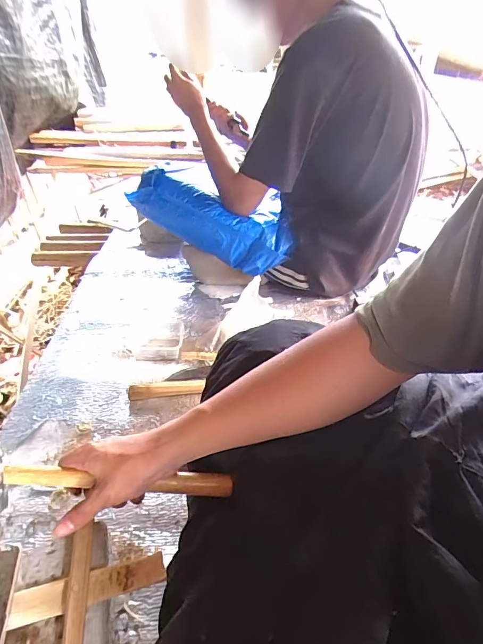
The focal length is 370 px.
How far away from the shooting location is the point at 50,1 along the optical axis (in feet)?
4.459

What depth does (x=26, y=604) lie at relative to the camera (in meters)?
0.329

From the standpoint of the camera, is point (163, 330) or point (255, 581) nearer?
point (255, 581)

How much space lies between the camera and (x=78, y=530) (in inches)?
14.38

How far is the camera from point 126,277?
97.2 centimetres

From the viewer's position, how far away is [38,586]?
34.5 centimetres

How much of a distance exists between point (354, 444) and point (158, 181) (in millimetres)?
663

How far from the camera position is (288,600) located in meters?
0.315

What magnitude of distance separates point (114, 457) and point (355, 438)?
9.43 inches

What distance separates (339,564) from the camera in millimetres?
321

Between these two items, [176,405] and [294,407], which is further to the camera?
[176,405]

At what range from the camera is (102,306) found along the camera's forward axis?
86.0cm

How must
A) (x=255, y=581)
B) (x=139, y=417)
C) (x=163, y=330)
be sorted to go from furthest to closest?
1. (x=163, y=330)
2. (x=139, y=417)
3. (x=255, y=581)

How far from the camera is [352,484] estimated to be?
0.355m

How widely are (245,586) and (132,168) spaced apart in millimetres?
1719

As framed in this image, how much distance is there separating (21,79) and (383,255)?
4.642 ft

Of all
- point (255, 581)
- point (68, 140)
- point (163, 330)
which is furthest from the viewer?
point (68, 140)

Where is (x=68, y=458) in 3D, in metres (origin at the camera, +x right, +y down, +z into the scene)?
(-0.187, 0.147, 0.404)

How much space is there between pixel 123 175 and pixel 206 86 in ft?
3.441

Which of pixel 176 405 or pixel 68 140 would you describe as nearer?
pixel 176 405

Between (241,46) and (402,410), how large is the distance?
26.81 inches

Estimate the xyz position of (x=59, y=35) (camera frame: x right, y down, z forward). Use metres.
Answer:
(-0.706, -1.111, 1.454)

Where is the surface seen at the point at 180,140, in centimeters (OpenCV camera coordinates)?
(-25.9, -76.9, 159.2)
